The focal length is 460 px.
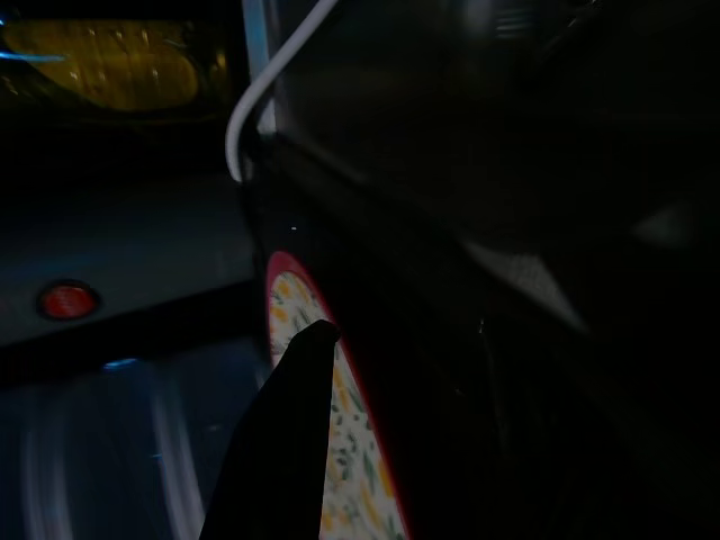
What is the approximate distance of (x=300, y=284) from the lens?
7.92 inches

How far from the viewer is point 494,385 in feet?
0.293

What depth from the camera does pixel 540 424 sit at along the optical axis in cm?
7.6

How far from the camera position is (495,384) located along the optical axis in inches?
3.49

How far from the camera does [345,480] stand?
0.682ft

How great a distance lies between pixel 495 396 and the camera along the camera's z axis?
88mm

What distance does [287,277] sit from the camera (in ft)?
0.704

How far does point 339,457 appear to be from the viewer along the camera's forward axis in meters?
0.209
